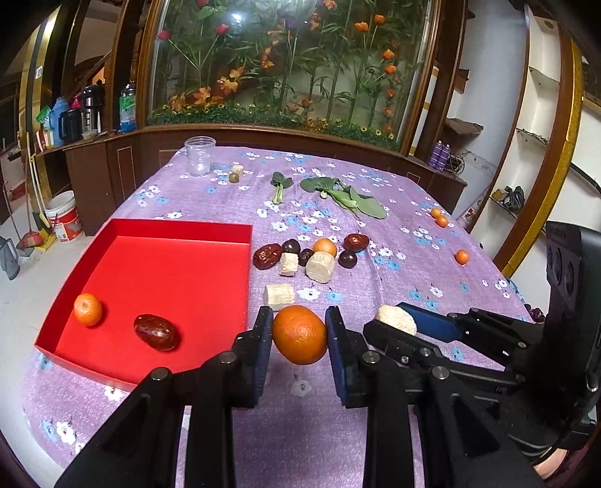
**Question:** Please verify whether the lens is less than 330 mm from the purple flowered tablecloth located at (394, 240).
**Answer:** no

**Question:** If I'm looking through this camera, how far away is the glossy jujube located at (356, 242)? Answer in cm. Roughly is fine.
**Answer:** 35 cm

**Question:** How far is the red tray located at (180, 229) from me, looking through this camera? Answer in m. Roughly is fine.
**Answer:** 0.30 m

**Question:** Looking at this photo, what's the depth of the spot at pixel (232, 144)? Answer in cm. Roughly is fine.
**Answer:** 124 cm

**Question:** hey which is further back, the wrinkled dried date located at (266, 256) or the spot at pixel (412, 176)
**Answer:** the spot at pixel (412, 176)

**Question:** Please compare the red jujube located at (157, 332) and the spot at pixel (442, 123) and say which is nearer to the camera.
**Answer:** the red jujube located at (157, 332)

